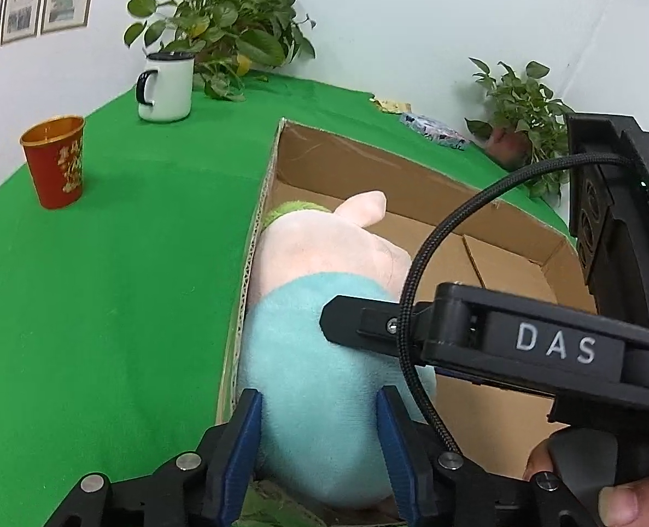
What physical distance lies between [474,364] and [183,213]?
0.35 m

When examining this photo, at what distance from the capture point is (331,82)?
1134 millimetres

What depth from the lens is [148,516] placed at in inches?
1.86

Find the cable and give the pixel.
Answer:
(420,260)

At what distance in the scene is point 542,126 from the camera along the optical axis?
2.963 feet

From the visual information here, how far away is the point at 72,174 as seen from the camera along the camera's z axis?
0.950 ft

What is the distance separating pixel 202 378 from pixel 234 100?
686 millimetres

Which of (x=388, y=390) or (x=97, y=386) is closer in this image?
(x=388, y=390)

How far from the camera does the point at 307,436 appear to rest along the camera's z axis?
108 millimetres

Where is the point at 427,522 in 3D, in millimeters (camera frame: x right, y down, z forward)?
(23, 56, 55)

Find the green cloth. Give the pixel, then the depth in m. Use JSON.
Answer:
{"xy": [74, 313], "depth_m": 0.220}

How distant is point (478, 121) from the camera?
1177mm

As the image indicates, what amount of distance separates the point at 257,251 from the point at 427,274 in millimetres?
249

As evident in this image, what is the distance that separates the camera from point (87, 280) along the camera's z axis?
24.6cm

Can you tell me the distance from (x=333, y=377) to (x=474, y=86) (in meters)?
1.36

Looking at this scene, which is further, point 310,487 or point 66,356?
point 66,356

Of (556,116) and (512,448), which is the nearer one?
(512,448)

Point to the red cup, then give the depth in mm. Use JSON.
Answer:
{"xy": [56, 160], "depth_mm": 262}

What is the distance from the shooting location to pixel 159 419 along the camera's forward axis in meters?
0.19

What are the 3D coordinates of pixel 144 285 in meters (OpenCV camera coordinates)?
(-0.157, 0.015, 0.264)
